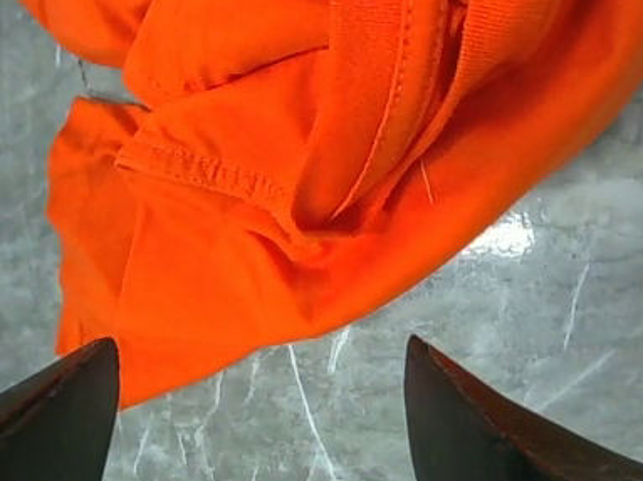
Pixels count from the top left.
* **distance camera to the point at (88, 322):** 314mm
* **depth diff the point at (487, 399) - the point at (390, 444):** -165mm
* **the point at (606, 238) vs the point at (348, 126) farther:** The point at (606, 238)
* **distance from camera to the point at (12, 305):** 360mm
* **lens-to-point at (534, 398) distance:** 238mm
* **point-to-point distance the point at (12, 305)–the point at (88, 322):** 76mm
